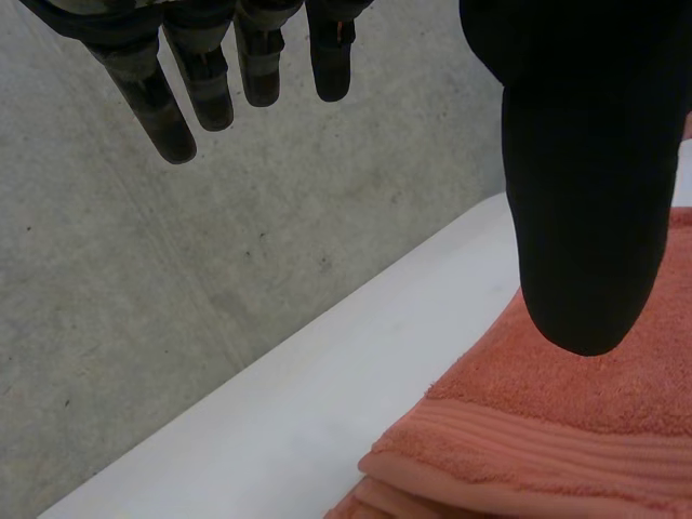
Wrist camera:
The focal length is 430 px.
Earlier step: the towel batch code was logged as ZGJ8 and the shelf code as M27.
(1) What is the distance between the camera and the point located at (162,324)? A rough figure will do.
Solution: It's roughly 610 mm from the lens.
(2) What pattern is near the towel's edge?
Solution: Raised parallel ribs
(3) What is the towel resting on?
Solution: The towel is on a smooth white surface.
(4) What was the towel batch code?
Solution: ZGJ8
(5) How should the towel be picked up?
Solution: Support it from below, keeping it folded
